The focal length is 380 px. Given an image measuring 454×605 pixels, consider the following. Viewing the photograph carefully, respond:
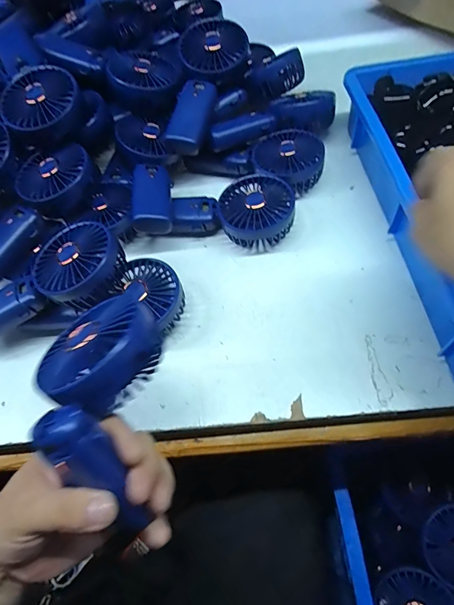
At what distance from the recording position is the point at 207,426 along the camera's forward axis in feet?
1.163

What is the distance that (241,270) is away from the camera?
439mm

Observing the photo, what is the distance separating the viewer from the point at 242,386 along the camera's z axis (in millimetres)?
371

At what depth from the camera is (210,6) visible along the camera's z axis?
69.6 centimetres

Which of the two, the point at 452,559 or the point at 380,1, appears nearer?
the point at 452,559

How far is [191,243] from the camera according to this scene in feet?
1.523

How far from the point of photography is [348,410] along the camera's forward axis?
1.151ft

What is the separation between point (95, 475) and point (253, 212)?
30.3cm

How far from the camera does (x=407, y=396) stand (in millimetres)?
351

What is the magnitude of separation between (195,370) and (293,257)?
17.4 centimetres

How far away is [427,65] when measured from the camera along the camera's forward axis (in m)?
0.482

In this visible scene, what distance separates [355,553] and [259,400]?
0.250 m

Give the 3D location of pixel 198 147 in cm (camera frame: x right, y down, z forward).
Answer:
(-3.4, -18.7, 46.0)

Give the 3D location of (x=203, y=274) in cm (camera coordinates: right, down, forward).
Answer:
(-2.8, -3.3, 44.0)

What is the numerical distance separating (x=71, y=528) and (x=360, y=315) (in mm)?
312

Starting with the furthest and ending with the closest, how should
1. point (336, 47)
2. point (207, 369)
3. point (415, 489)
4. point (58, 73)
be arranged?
point (336, 47) > point (415, 489) > point (58, 73) > point (207, 369)

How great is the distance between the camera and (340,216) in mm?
470

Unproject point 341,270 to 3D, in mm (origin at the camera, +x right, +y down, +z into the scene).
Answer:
(128, -36, 429)

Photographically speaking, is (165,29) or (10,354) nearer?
(10,354)

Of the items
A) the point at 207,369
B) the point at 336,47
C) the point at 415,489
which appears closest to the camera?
the point at 207,369

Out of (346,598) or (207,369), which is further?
(346,598)

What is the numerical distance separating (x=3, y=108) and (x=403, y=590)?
27.46 inches

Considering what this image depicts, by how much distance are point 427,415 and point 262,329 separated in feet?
0.568
